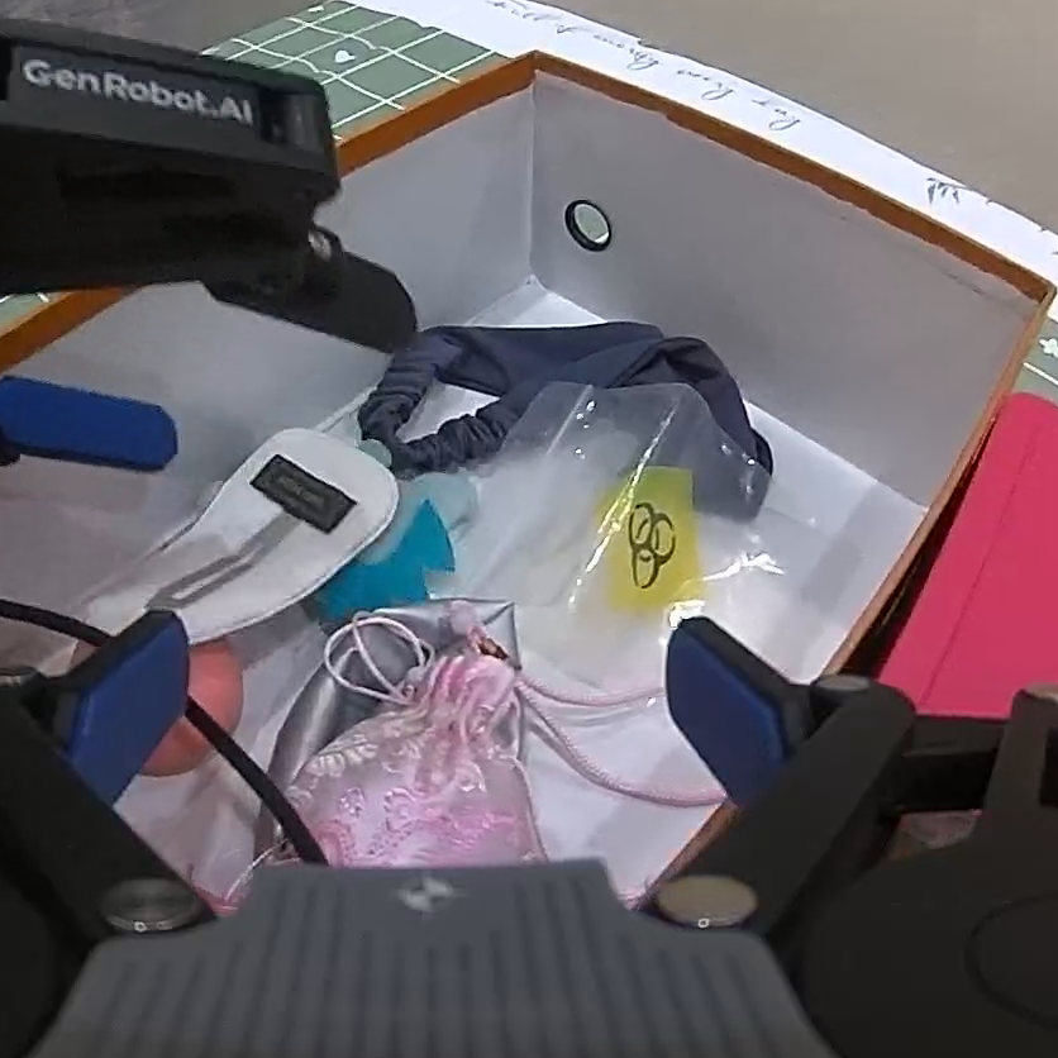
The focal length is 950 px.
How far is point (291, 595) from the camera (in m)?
0.27
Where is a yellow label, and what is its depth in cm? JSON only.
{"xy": [637, 491], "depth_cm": 29.4}
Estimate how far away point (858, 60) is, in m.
0.60
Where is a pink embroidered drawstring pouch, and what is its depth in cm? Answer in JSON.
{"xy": [422, 795], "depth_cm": 22.1}
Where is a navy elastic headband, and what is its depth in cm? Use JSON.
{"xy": [523, 365], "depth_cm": 36.3}
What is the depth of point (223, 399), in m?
0.31
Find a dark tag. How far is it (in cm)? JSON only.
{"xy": [303, 495], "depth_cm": 29.4}
